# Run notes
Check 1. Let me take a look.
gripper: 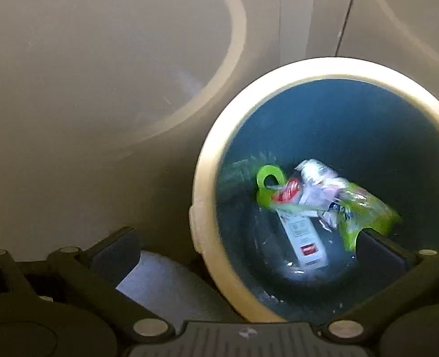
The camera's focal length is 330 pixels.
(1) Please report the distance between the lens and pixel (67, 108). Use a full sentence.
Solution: Along the camera's viewing axis, pixel (67, 108) is 163 millimeters out.
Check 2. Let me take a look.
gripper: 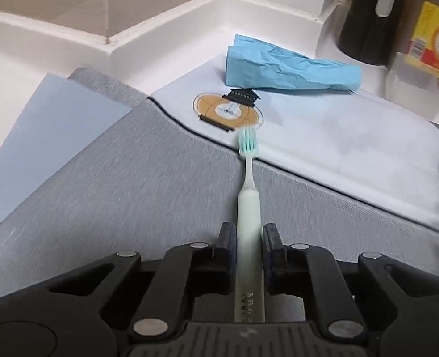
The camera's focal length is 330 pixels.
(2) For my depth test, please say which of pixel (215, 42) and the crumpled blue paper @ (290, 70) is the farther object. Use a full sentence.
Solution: Comparing how far pixel (215, 42) and the crumpled blue paper @ (290, 70) are from the camera, the farther is pixel (215, 42).
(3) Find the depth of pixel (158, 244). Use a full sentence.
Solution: The camera is separated from pixel (158, 244) by 194 millimeters.
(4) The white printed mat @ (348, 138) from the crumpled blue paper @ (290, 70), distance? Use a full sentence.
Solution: The estimated distance from the crumpled blue paper @ (290, 70) to the white printed mat @ (348, 138) is 86 millimeters.
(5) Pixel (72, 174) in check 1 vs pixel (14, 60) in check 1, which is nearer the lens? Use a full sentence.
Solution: Of pixel (72, 174) in check 1 and pixel (14, 60) in check 1, the camera is closer to pixel (14, 60) in check 1.
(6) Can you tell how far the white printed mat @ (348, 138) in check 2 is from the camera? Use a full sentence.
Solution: Measured from the camera, the white printed mat @ (348, 138) in check 2 is 287 millimeters away.
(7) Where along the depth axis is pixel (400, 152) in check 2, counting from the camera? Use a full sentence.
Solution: The picture puts pixel (400, 152) in check 2 at a depth of 275 millimeters.
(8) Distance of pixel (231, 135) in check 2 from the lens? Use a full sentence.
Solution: The camera is separated from pixel (231, 135) in check 2 by 276 millimeters.
